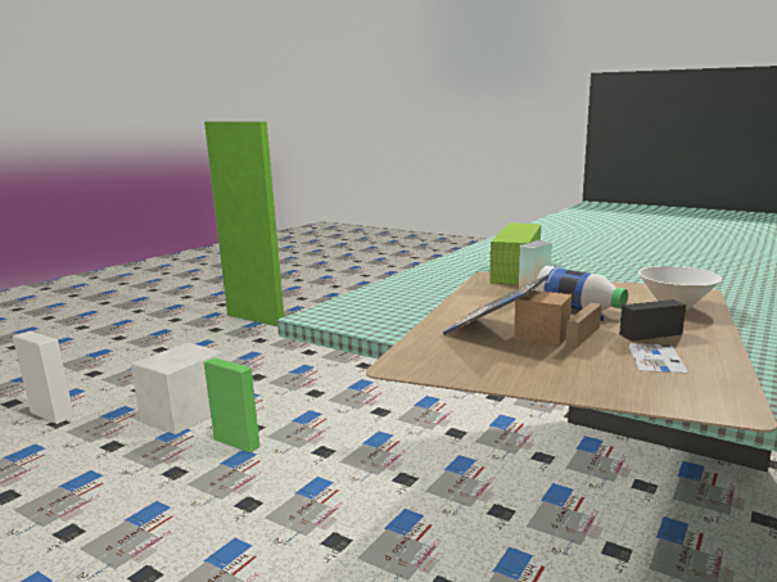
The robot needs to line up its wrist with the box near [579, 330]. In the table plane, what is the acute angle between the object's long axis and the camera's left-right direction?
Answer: About 53 deg.
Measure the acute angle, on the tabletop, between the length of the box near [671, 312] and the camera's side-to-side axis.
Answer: About 12 deg.
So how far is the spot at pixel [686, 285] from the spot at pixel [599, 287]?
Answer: About 0.123 m.
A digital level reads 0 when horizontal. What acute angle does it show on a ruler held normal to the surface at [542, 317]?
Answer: About 0 deg.
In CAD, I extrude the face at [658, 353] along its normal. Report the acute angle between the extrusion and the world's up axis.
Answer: About 0 deg.
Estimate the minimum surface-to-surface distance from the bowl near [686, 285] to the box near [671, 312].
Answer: About 0.055 m.
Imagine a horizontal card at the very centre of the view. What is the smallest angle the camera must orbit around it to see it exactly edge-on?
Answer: About 16 deg.
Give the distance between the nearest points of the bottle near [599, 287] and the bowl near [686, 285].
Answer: About 0.045 m.
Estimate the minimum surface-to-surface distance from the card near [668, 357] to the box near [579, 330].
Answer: About 0.051 m.
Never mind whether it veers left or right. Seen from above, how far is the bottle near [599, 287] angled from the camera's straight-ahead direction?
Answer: About 44 deg.
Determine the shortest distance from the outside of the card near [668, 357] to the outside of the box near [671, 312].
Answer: About 0.009 m.
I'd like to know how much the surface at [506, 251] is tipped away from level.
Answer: About 90 deg.
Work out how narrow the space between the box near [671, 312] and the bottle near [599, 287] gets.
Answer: About 0.052 m.
